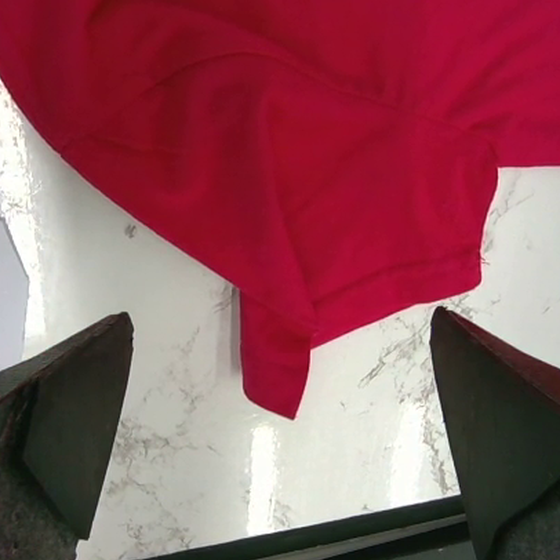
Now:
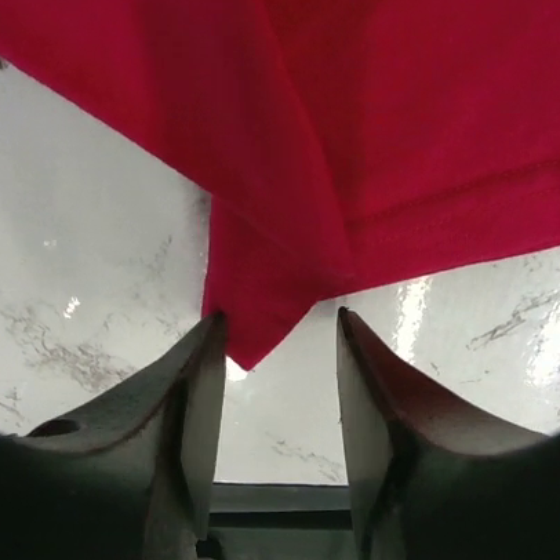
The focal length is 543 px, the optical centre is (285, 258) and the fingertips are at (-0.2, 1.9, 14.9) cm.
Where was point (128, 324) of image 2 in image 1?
[160, 396]
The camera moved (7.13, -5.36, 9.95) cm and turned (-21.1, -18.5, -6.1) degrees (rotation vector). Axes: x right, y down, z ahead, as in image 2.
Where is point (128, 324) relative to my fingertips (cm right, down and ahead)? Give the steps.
In image 1: (160, 396)
Lens distortion: small
Corrected for the turn = (160, 396) rotated by (21.1, 18.5, 6.1) degrees = (337, 187)
Disparity in x = 337 - 128 = 209 px
Pixels from centre = 337 - 285 = 52 px
Depth = (focal length · move right - pixels from centre · move ahead) / disparity = (543 · 7.13 - 52 · 9.95) / 209 = (3871.59 - 517.4) / 209 = 3354.19 / 209 = 16.0 cm
Right of the camera = (x - centre x) · depth / focal length = (128 - 285) · 16.0 / 543 = -4.6 cm
Down from the camera = (y - centre y) · depth / focal length = (324 - 258) · 16.0 / 543 = 1.9 cm
Offset = (right, down, depth) - fingertips = (-4.6, 1.9, 16.0) - (-0.2, 1.9, 14.9) = (-4.4, 0.0, 1.1) cm
Between the fingers? maybe
